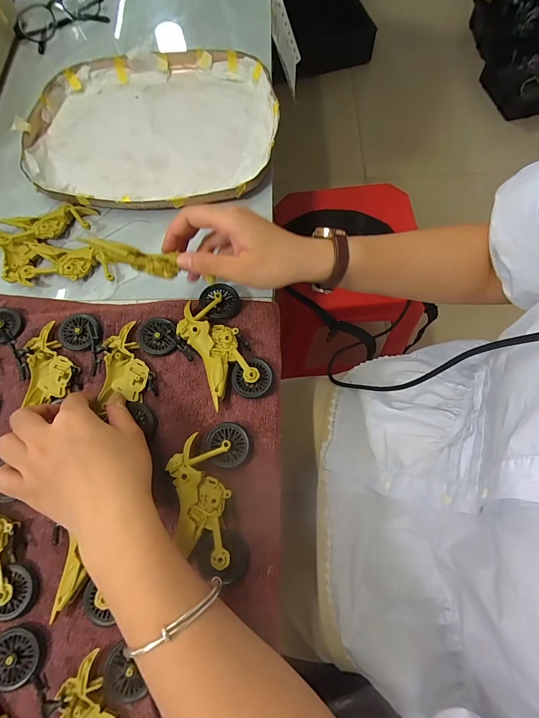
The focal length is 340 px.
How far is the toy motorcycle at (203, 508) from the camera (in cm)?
27.1
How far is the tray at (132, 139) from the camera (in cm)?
40.7
